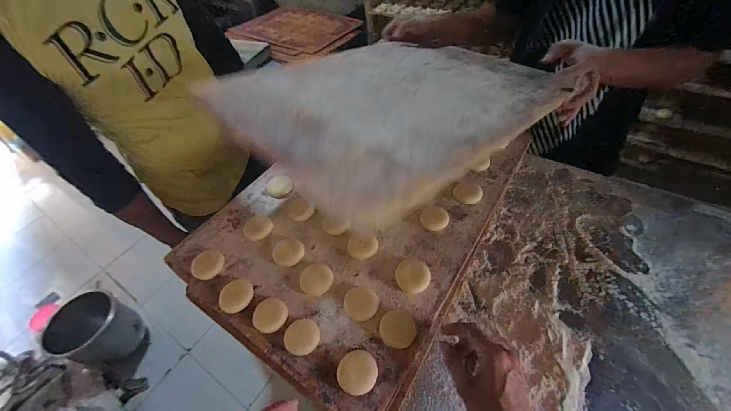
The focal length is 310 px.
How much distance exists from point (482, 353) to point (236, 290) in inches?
13.62

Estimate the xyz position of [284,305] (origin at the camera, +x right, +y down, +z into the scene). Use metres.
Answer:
(-0.117, 0.145, 0.445)

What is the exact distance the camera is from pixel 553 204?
58.7cm

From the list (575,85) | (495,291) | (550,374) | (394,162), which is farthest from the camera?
(575,85)

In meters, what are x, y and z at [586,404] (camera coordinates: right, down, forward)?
(0.277, 0.250, 0.386)

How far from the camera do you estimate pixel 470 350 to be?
0.354 meters

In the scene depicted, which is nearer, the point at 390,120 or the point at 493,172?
the point at 390,120

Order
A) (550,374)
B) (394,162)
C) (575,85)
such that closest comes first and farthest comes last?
1. (394,162)
2. (550,374)
3. (575,85)

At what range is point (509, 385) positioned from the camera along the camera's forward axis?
319 millimetres

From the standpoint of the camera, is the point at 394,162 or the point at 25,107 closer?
the point at 394,162

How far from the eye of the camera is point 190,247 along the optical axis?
0.524 metres

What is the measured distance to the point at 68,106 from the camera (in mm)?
608

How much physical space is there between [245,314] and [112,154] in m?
0.548

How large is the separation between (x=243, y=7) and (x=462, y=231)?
2656 mm

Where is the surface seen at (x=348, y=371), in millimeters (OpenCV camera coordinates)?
(-21, 205, 381)

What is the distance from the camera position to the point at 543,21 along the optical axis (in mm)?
705

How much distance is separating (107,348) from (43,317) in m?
0.504

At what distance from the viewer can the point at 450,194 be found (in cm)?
54.7

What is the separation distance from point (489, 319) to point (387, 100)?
0.373 m

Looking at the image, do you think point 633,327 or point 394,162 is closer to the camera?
point 394,162

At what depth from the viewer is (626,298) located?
46.5 centimetres

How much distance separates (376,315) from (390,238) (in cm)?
12.8

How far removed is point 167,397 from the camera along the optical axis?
4.192 ft
